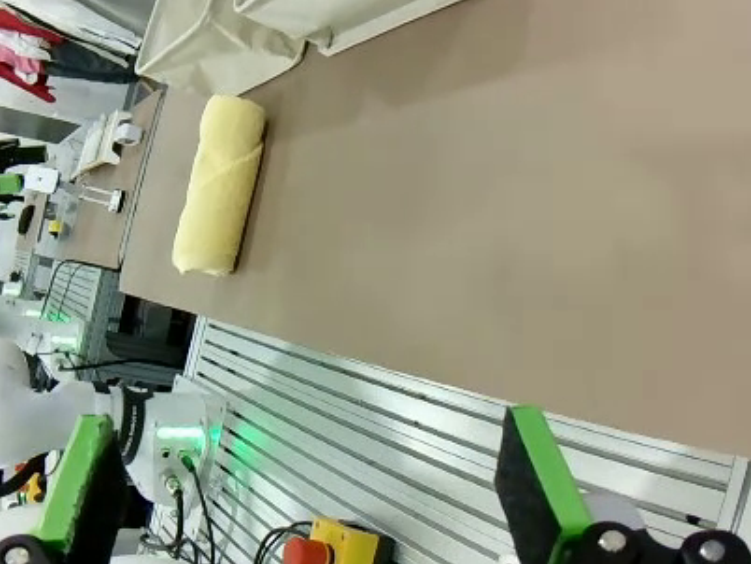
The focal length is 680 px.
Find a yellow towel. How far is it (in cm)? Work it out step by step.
Pixel: (225, 170)
Opposite edges: (201, 272), (240, 97)
Apparent span = √((240 − 201)² + (272 − 97)²) = 179 px
Real span ≈ 21.5 cm
Distance = focal length × real span ÷ apparent span = 680 × 21.5 ÷ 179 = 81.7 cm
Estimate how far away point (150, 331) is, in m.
2.209
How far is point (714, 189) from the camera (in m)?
0.324
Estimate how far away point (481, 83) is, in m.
0.511
